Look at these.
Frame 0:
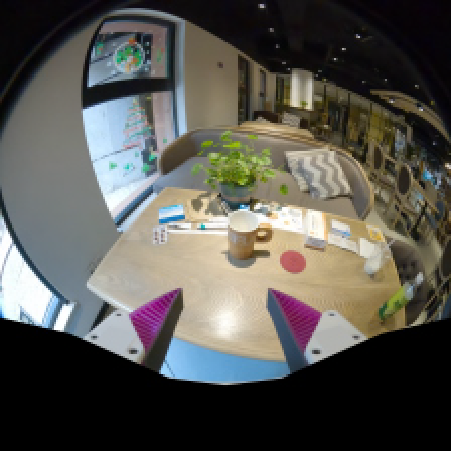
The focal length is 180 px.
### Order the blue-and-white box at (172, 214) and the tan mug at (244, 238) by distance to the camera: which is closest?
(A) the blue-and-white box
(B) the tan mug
B

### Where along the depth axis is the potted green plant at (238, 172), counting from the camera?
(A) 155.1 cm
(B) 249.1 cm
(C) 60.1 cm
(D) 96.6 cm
C

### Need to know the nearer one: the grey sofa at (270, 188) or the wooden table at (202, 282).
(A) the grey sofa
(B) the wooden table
B

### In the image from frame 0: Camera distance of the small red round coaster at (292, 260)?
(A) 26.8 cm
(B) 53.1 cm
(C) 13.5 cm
B

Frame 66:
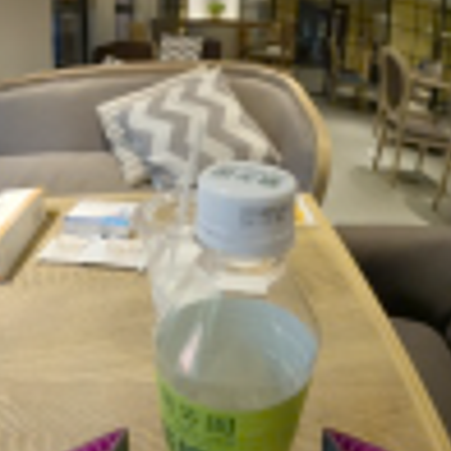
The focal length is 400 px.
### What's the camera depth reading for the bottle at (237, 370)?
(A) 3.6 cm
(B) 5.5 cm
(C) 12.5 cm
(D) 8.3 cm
C

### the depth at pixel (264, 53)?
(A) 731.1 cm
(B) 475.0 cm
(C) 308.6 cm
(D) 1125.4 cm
B

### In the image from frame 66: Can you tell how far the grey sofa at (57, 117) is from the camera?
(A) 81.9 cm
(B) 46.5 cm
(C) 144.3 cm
C

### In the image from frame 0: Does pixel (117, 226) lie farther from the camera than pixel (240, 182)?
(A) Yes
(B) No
A

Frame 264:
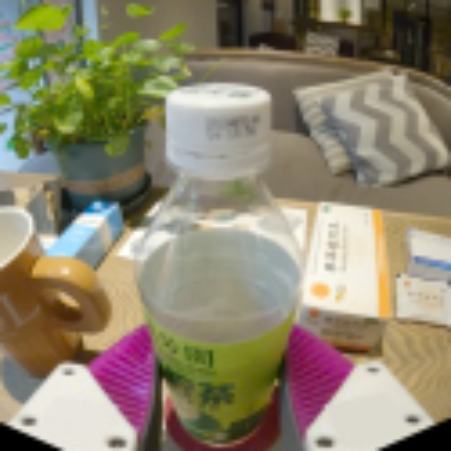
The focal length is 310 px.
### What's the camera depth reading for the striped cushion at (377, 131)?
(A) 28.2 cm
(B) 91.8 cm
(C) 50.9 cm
B

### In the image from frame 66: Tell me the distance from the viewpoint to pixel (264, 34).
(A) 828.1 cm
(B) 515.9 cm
B

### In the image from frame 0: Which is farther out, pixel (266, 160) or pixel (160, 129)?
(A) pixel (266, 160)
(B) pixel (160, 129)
B

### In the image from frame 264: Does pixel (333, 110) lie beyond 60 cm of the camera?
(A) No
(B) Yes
B

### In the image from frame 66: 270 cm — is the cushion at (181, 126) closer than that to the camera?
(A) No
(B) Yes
B

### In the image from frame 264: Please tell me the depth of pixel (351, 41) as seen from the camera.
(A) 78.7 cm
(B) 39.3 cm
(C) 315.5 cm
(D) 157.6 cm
C

